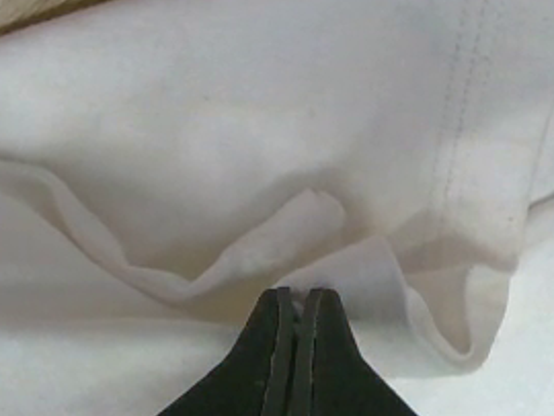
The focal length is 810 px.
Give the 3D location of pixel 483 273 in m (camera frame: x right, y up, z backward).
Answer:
(0.048, -0.015, -0.186)

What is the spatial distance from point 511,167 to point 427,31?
36 mm

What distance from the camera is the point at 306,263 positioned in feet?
0.592

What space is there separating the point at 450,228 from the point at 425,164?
0.018 m

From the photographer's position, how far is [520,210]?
0.177 metres

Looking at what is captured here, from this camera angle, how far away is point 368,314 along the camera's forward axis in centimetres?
17.9

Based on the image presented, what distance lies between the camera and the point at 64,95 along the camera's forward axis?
0.533 ft

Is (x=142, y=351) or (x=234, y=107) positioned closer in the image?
(x=234, y=107)

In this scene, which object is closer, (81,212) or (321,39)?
(321,39)

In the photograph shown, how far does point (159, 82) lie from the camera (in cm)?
16.2

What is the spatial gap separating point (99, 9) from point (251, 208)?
5.3 cm

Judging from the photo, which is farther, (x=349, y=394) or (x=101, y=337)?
(x=101, y=337)

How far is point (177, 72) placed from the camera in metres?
0.160

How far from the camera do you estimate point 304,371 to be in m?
0.104

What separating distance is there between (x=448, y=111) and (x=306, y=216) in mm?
38

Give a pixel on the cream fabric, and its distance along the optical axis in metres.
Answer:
[187,117], 0.167 metres

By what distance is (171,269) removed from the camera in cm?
18.6

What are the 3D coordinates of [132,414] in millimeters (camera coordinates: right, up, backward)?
(-36, -52, -204)
